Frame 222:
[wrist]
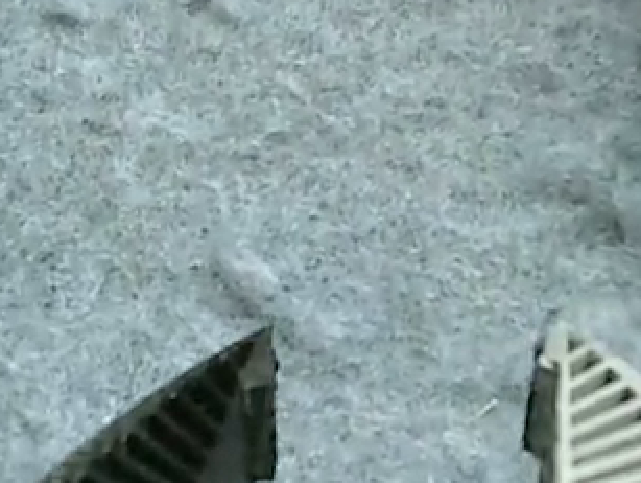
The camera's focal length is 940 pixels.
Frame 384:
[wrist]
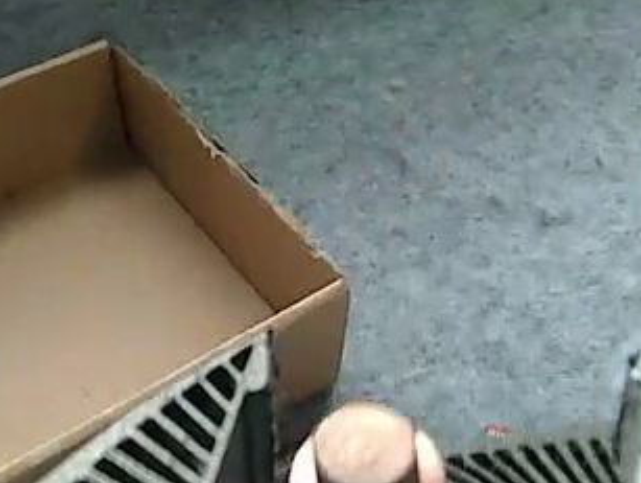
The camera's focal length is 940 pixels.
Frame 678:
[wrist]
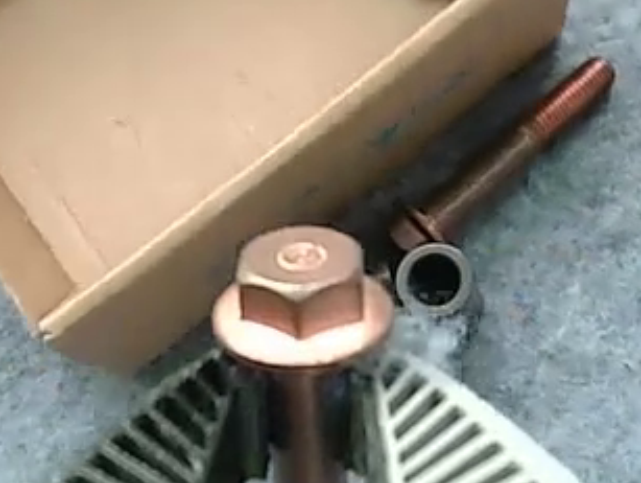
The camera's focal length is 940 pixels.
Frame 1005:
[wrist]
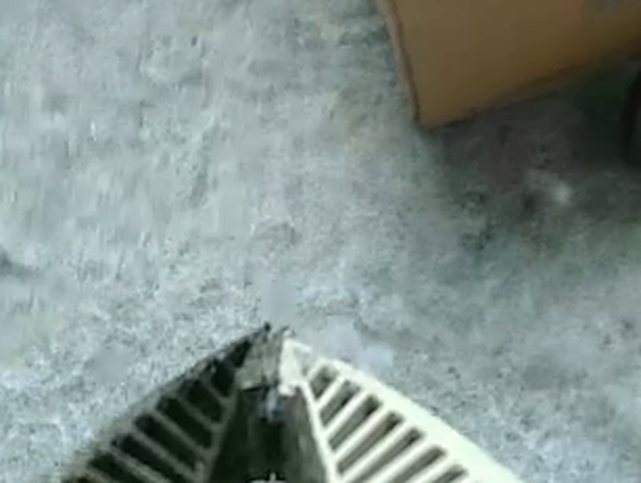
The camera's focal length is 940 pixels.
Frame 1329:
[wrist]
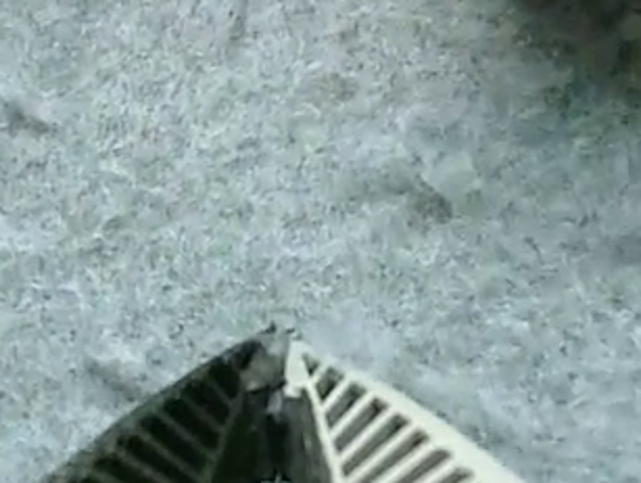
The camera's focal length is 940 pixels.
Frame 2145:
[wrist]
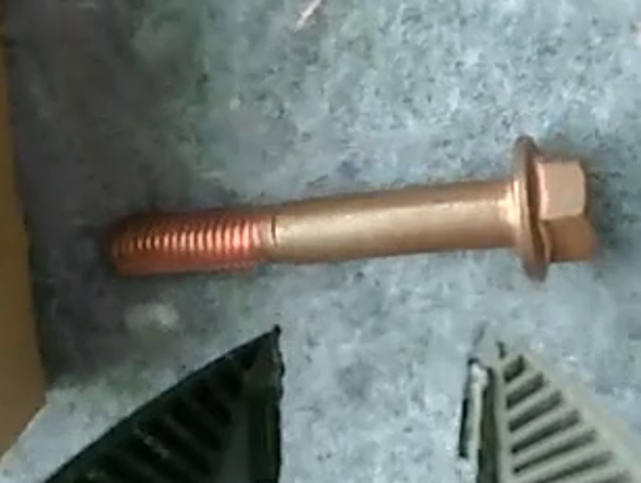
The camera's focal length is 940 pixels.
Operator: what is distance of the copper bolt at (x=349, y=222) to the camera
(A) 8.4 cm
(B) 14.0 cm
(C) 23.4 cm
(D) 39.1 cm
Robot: B
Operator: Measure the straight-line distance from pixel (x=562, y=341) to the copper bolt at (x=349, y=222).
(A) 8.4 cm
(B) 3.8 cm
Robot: B
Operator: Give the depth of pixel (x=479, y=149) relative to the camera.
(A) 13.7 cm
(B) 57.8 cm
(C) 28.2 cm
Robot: A
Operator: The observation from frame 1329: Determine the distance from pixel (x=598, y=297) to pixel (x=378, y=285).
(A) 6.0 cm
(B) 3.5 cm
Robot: B
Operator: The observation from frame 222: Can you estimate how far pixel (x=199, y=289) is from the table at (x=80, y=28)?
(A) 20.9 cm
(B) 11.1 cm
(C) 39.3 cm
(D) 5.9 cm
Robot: D
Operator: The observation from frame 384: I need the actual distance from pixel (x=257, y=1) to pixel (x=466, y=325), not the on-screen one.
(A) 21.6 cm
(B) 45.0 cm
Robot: A
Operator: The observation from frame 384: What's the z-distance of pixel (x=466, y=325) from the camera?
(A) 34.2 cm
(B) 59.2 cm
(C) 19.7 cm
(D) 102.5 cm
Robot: A
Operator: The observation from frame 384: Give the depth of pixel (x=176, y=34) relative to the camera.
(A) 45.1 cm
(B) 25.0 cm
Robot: A
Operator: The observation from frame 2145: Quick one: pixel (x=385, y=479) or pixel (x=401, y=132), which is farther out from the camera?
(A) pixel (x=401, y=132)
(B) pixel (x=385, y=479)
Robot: B
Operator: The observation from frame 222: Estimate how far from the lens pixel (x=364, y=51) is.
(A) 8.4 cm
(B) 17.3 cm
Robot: B
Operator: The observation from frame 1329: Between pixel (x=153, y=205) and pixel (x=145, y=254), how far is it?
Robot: 0.9 cm
